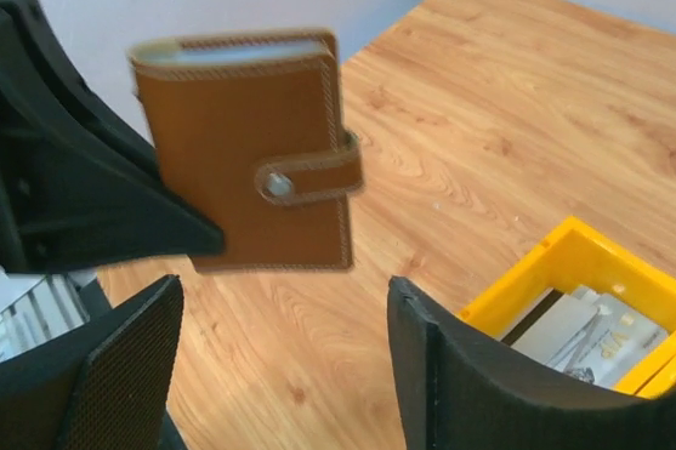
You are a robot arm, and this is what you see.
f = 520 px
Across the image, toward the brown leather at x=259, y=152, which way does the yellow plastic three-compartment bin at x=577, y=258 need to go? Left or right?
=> left
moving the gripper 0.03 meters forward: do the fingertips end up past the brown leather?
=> no
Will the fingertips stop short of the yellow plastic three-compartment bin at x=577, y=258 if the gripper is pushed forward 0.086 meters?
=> yes
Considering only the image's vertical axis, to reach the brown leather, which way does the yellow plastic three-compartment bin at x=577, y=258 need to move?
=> up
